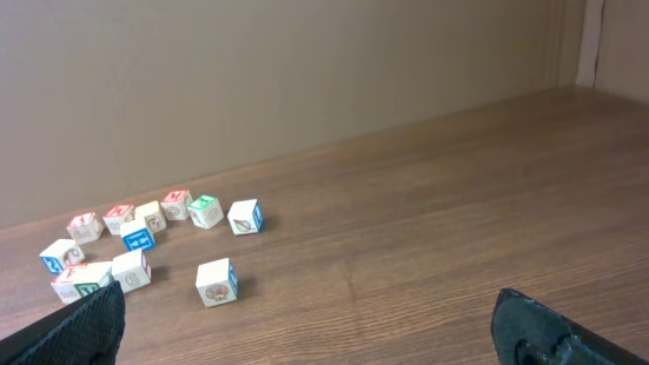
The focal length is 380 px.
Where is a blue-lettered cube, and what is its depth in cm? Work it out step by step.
Location: (245, 213)
Opposite edges: (229, 219), (262, 215)
Span in the image = sqrt((262 - 229)**2 + (219 - 215)**2) = 33 px
Physical span ~ 3.8 cm
Depth = focal length * physical span / span in the image = 380 * 3.8 / 33 = 43.8 cm
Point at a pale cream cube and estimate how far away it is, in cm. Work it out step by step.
Location: (132, 272)
Opposite edges: (125, 254), (137, 287)
Span in the image = sqrt((137 - 125)**2 + (287 - 254)**2) = 35 px
Physical span ~ 3.8 cm
Depth = focal length * physical span / span in the image = 380 * 3.8 / 35 = 41.3 cm
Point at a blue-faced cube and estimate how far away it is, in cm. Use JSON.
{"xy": [61, 254], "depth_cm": 45.4}
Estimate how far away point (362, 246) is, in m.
0.391
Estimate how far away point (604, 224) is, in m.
0.346
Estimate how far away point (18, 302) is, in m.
0.431
